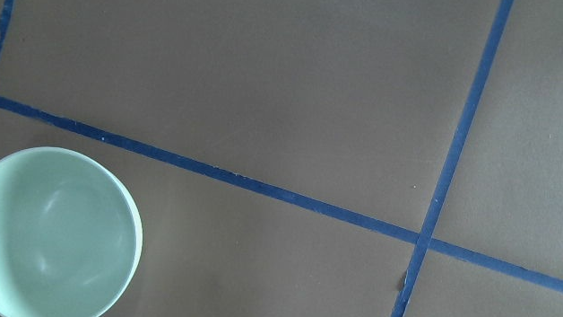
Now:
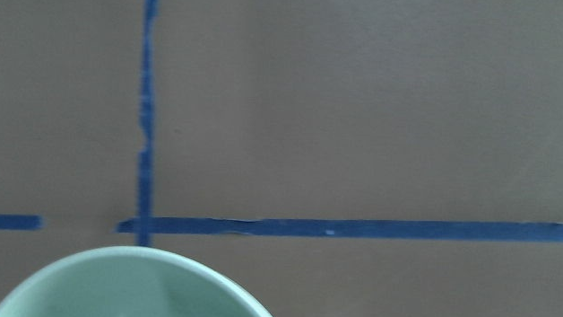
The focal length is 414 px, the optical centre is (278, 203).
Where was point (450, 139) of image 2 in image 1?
[192, 105]
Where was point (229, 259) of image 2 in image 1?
[34, 136]
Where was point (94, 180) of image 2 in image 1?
out of view
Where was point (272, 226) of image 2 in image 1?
[68, 124]
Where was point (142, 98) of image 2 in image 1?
[4, 6]
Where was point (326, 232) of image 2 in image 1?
[102, 138]
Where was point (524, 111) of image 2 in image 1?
[238, 102]
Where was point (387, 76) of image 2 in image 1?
[168, 51]
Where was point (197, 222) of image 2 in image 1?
[20, 105]
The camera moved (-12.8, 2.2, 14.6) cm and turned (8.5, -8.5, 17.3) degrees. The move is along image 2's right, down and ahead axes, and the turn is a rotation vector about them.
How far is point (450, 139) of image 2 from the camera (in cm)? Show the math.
Match in image 1: (192, 105)
Lens distortion: small
Corrected for the turn = (192, 105) rotated by (-8.5, 8.5, -17.3) degrees = (240, 188)
Shift in x = 240 − 450 = -210 px
Pixels from centre = 240 − 278 = -38 px
Depth = (focal length × move right − pixels from centre × move ahead) / shift = (414 × (-12.8) − (-38) × 14.6) / (-210) = (-5299.2 − (-554.8)) / (-210) = -4744.4 / (-210) = 22.6 cm
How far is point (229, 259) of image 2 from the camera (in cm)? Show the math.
Match in image 1: (34, 136)
Lens distortion: small
Corrected for the turn = (34, 136) rotated by (-8.5, 8.5, -17.3) degrees = (111, 261)
Shift in x = 111 − 229 = -118 px
Pixels from centre = 111 − 278 = -167 px
Depth = (focal length × move right − pixels from centre × move ahead) / shift = (414 × (-12.8) − (-167) × 14.6) / (-118) = (-5299.2 − (-2438.2)) / (-118) = -2861 / (-118) = 24.2 cm
